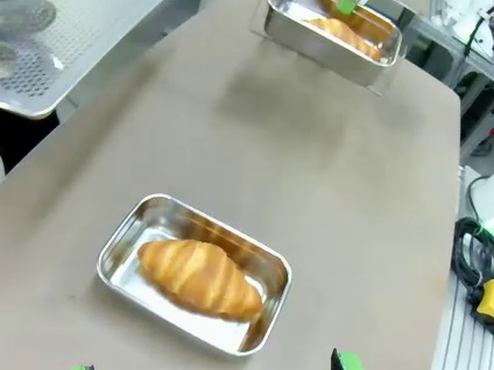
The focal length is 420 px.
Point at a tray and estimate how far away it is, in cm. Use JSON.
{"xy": [160, 216], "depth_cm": 48.5}
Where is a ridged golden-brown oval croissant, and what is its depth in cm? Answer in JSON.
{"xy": [193, 271], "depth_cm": 43.6}
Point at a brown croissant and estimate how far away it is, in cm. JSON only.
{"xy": [336, 27], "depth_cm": 49.1}
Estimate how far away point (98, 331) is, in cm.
42.9
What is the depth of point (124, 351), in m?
0.424
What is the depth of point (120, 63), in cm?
197.5
